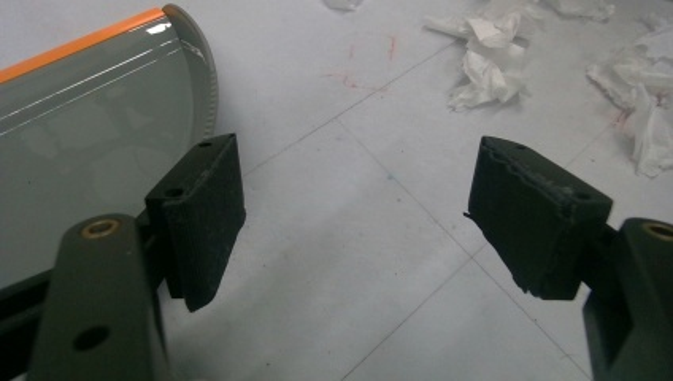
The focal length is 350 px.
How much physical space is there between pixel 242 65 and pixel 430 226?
132 millimetres

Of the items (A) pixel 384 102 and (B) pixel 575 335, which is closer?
(B) pixel 575 335

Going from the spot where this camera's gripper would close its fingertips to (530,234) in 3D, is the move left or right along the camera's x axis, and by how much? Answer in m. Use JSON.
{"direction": "right", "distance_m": 0.043}

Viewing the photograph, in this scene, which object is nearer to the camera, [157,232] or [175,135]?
[157,232]

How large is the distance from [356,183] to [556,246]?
0.312 ft

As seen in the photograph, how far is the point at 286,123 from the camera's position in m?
0.174

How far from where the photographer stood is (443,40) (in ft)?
0.667

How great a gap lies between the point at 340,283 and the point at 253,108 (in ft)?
0.324

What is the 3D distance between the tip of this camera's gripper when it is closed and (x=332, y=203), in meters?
0.050

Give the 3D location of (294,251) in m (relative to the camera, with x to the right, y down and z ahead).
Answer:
(-0.018, 0.026, 0.146)

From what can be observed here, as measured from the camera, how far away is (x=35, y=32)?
19.3cm

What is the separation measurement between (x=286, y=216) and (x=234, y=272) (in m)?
0.032

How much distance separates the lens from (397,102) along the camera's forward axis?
182 mm

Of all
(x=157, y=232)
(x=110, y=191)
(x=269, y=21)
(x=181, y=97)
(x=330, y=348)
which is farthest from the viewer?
(x=269, y=21)

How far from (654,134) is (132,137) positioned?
252mm

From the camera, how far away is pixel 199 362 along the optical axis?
0.415 ft

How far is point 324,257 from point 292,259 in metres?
0.013

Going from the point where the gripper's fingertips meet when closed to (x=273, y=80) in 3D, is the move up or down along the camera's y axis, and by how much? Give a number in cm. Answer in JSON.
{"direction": "up", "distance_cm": 5.5}

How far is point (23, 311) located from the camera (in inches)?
2.49

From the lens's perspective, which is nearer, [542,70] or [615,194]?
[615,194]

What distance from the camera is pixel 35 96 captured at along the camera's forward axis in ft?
0.564

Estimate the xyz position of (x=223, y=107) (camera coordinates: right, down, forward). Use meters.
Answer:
(-0.059, -0.043, 0.177)

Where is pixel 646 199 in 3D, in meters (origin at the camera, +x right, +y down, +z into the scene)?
(0.147, 0.004, 0.162)

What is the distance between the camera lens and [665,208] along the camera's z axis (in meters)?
0.159

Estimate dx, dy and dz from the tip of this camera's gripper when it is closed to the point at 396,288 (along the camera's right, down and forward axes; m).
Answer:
(0.020, 0.044, 0.033)

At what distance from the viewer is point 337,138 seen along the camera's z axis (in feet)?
0.561

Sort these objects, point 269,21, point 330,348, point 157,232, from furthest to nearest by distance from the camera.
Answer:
point 269,21 > point 330,348 > point 157,232
